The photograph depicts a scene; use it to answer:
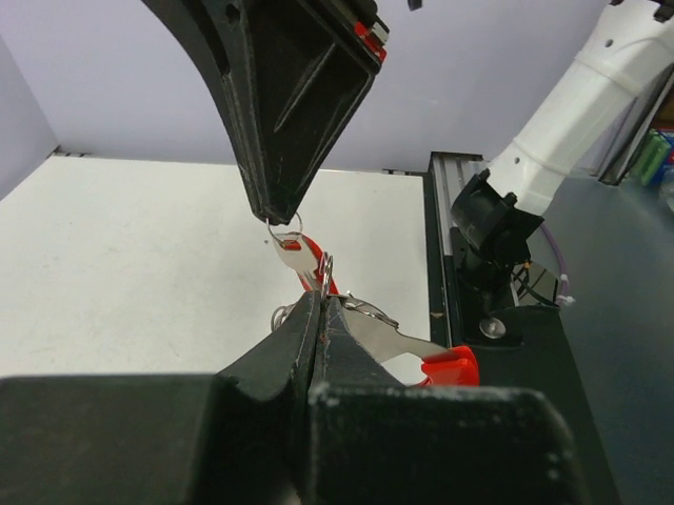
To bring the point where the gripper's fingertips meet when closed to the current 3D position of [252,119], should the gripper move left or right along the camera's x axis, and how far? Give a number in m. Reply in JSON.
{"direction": "left", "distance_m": 0.028}

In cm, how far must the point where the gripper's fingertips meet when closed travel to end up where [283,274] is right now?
42.0

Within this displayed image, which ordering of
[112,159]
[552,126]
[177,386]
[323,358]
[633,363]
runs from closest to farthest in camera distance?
[177,386]
[323,358]
[552,126]
[633,363]
[112,159]

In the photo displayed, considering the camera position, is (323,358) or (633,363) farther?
(633,363)

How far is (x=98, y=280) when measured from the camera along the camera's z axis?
0.56 m

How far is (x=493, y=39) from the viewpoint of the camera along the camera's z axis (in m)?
0.62

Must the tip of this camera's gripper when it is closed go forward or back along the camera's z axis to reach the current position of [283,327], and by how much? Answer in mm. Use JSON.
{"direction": "back", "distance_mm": 40}

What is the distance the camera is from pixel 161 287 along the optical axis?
54.7cm

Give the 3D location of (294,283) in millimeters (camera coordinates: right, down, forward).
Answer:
(-54, 35, 553)

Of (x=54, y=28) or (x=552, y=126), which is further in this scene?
(x=54, y=28)

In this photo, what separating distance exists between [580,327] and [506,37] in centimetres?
43.1

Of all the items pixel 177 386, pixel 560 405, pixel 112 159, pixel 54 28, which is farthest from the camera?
pixel 112 159

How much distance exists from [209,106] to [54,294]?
0.40 meters

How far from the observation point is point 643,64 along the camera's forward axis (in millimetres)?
344

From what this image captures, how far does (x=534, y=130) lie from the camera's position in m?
0.40

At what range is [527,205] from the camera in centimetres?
41.8

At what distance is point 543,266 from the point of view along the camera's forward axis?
22.53 inches

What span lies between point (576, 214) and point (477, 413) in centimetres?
72.6

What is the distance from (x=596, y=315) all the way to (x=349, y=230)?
1.132ft

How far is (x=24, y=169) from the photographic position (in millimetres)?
739

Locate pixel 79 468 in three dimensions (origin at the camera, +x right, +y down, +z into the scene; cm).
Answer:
(-1.9, 1.5, 3.0)

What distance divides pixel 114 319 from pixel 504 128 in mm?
675

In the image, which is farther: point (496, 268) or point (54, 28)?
point (54, 28)

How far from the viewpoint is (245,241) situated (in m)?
0.61

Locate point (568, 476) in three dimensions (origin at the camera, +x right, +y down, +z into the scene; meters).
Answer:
(0.017, 0.016, 0.030)

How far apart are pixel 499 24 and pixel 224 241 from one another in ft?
1.68

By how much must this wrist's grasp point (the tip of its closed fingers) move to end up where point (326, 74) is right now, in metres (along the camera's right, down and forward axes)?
(0.002, -0.096, 0.028)
